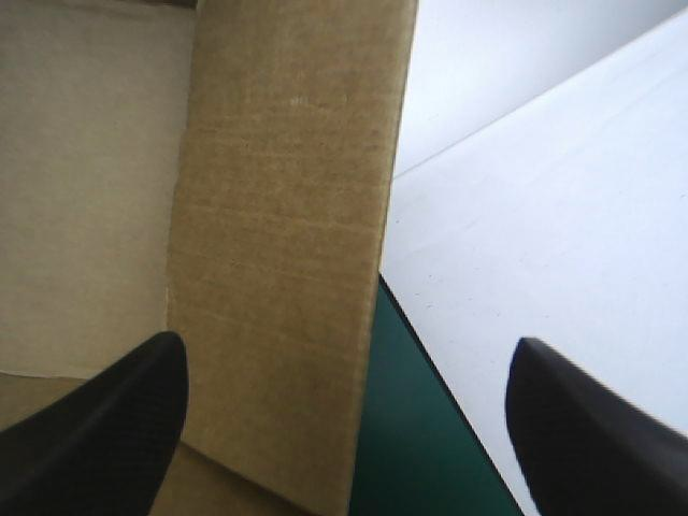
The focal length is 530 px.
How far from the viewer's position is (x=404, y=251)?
13.65 inches

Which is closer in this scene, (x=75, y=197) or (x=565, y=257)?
(x=75, y=197)

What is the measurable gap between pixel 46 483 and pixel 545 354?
0.291 ft

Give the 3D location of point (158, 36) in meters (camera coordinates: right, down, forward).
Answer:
(-0.085, -0.091, 0.248)

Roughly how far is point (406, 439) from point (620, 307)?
0.593 ft

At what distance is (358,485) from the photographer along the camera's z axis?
266mm

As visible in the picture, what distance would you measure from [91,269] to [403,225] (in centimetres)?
18.6

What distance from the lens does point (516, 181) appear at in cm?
35.1

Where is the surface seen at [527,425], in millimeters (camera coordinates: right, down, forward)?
(38, 40, 111)

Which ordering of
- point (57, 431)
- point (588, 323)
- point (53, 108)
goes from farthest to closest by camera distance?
point (588, 323) → point (53, 108) → point (57, 431)

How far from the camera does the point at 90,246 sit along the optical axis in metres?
0.247

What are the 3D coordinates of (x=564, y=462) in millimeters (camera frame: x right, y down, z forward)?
(40, 41, 96)

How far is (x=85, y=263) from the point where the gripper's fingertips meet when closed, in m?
0.175

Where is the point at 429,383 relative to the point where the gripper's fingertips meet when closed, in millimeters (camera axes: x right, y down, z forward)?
(43, 44, 147)

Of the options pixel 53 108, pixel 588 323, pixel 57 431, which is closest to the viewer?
pixel 57 431

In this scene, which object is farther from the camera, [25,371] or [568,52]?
[568,52]

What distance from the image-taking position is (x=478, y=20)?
35.0 centimetres

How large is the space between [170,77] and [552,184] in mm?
244

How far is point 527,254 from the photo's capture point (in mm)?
351

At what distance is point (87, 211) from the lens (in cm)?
24.6

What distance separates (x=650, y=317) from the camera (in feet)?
1.159

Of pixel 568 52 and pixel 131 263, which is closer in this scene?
pixel 131 263

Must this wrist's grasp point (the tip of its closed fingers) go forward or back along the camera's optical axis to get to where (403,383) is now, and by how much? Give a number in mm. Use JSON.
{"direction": "forward", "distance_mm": 146}

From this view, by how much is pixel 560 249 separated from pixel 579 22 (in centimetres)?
15.1

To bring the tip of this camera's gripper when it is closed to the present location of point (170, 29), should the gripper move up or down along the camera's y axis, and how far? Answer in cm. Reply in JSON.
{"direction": "up", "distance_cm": 12.6}

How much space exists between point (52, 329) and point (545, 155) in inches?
11.92

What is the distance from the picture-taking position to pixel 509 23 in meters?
0.351
